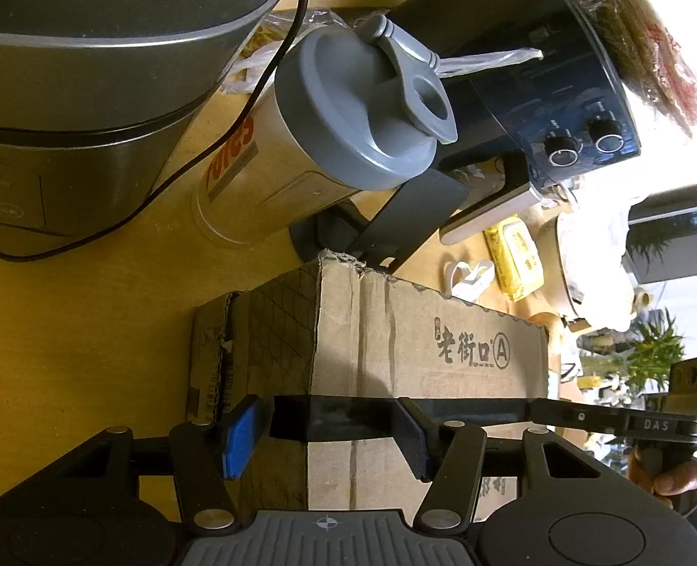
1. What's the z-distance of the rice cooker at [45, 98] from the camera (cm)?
7.4 cm
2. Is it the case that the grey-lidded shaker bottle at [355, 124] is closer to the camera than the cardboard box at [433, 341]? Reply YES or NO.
YES
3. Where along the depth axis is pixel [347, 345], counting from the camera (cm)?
14.3 cm
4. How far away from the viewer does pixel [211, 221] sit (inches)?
10.2 in
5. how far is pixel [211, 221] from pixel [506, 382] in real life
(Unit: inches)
8.9 in
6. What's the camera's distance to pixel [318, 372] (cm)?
13.1 cm
